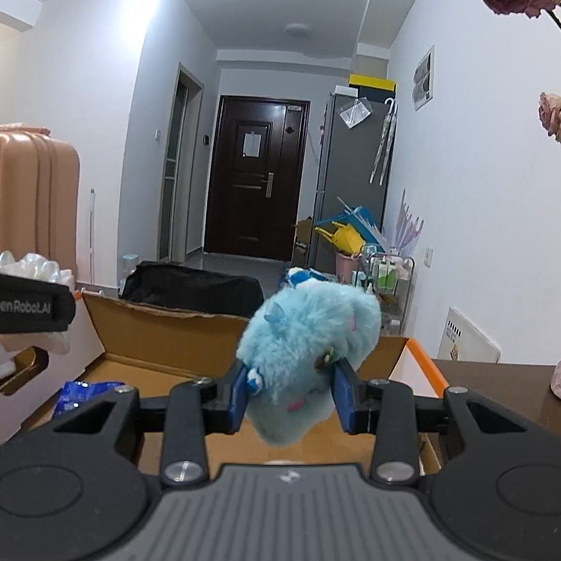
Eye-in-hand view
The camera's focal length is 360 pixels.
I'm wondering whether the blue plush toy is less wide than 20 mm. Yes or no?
no
